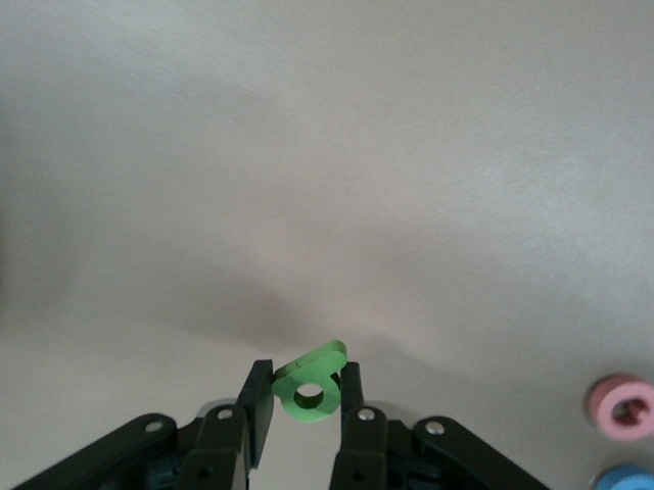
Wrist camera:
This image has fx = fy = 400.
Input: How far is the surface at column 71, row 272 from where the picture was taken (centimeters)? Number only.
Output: 19.7
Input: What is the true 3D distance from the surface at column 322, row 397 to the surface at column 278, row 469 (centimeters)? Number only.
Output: 9.5
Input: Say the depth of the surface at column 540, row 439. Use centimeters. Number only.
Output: 21.2
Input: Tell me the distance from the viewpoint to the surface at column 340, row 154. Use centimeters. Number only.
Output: 18.1
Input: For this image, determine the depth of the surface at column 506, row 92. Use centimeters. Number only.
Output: 17.4
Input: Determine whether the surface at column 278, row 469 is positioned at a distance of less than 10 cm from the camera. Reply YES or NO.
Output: NO
